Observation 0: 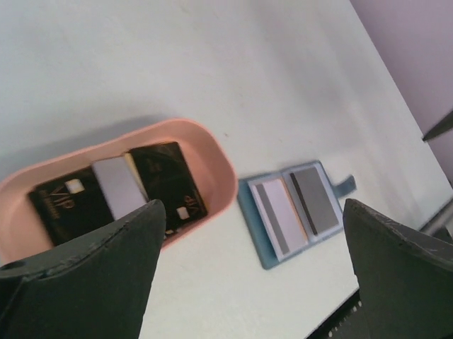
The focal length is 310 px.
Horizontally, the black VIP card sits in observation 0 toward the left.
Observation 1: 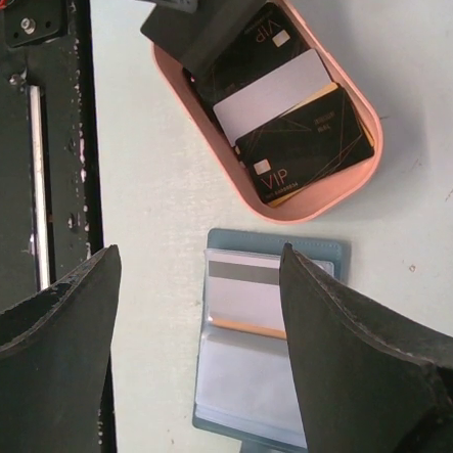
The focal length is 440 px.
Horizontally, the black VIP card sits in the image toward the right.
